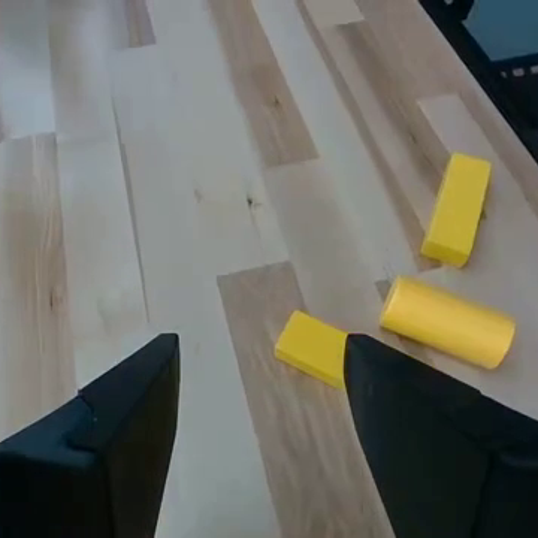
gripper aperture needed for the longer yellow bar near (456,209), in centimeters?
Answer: My estimate is 2.7 cm.
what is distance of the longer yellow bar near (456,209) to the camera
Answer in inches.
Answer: Around 11.4 in.
